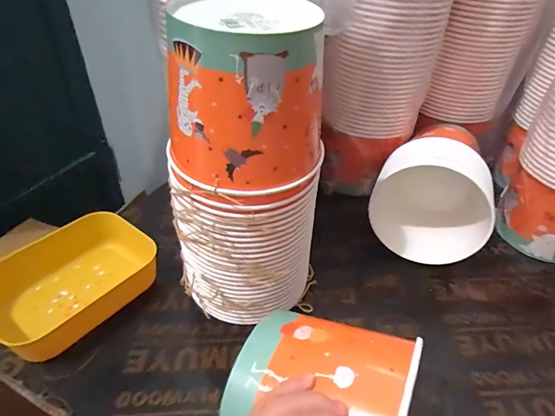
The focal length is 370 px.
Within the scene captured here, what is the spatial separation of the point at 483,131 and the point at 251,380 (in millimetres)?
634

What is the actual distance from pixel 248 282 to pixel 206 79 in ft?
0.76

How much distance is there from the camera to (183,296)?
20.16 inches

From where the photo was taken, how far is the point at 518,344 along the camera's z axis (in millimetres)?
468

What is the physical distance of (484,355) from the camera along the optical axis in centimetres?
46.1

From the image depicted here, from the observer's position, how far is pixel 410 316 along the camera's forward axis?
500 mm

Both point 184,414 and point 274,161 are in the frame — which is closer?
point 274,161

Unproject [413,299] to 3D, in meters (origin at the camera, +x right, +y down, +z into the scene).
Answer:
(0.192, 0.129, 0.521)

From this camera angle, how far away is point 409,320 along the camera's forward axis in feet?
1.62

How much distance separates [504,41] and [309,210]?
17.83 inches

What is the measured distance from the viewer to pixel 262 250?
1.282 ft

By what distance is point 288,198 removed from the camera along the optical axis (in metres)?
0.37

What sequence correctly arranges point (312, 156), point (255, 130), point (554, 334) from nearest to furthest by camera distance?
point (255, 130), point (312, 156), point (554, 334)

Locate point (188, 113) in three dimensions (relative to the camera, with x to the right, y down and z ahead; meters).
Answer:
(-0.074, -0.079, 0.315)

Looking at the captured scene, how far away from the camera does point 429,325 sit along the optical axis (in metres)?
0.49

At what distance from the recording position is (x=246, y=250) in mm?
387

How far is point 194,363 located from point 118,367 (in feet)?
0.28

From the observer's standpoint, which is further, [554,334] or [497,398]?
[554,334]

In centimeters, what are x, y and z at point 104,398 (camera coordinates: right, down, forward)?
(-18.7, 20.6, 40.6)

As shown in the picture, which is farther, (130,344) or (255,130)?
(130,344)

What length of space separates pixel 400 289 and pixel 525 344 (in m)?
0.17

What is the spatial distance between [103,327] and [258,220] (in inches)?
10.28

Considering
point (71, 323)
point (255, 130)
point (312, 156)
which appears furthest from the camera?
point (71, 323)
